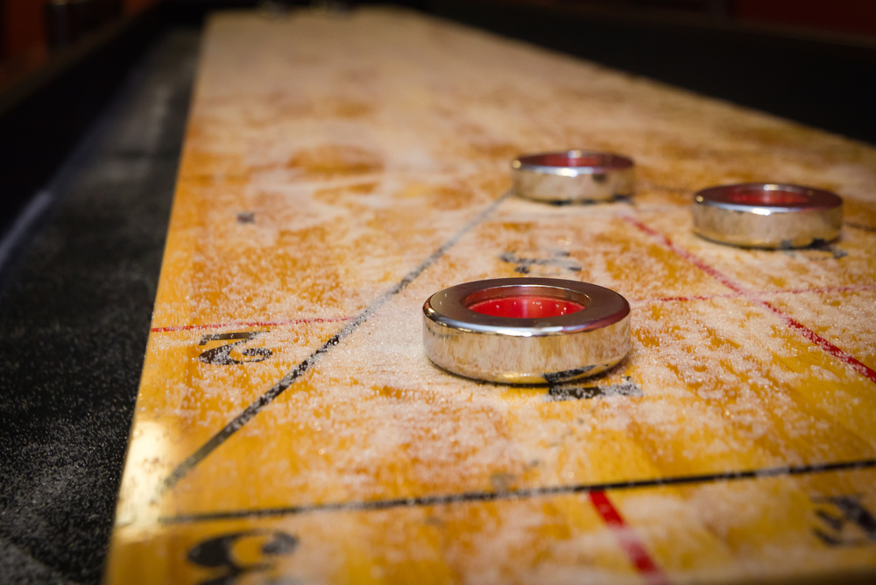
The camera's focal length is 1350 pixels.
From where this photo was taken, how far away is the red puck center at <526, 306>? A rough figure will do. 16 inches
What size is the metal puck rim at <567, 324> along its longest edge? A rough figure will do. 2 inches
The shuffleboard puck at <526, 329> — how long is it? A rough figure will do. 2 inches
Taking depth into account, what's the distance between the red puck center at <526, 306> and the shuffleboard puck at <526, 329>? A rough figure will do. 2 inches
